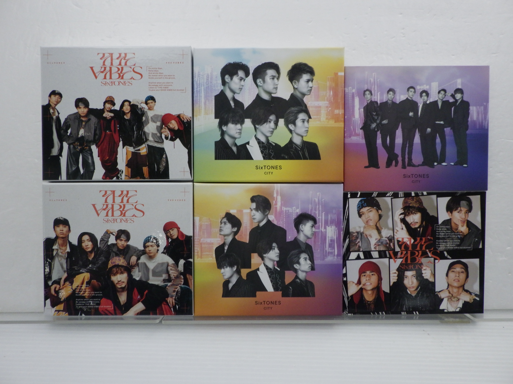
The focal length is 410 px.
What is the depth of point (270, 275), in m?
0.41
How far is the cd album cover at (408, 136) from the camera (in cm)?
42.0
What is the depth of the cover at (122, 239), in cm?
42.0
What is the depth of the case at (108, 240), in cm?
42.0
